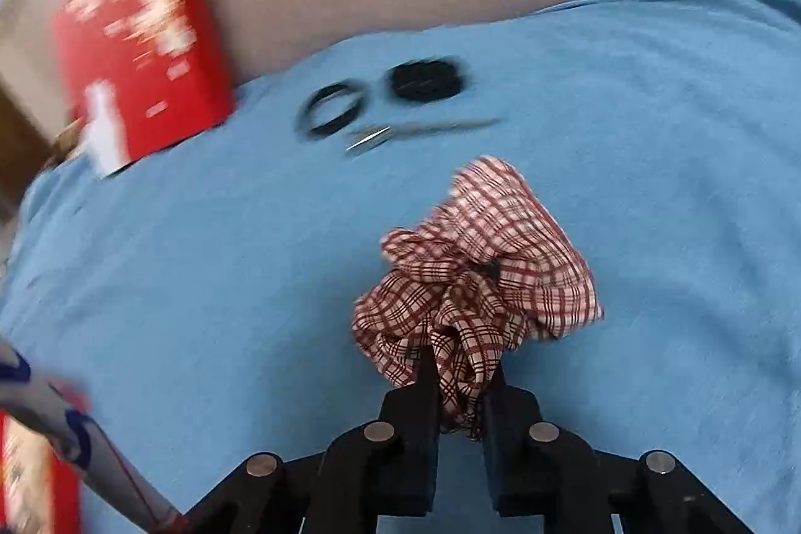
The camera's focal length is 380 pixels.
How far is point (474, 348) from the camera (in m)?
0.099
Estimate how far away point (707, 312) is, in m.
0.122
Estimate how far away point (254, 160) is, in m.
0.240
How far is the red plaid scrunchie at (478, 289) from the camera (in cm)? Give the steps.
Physical span ≈ 7.4 cm
Opposite edges: (385, 377), (554, 219)
Span in the image = √((554 - 385)² + (377 - 219)²) = 231 px
Distance from the camera = focal length · physical span / span in the image = 380 · 7.4 / 231 = 12.2 cm
